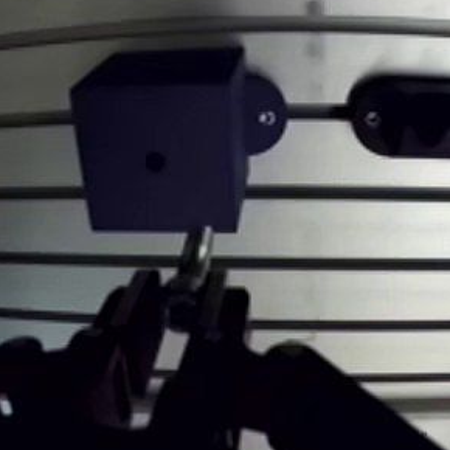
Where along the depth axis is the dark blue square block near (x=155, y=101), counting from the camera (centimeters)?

25.4 centimeters

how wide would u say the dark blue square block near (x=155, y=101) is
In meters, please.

0.078 meters

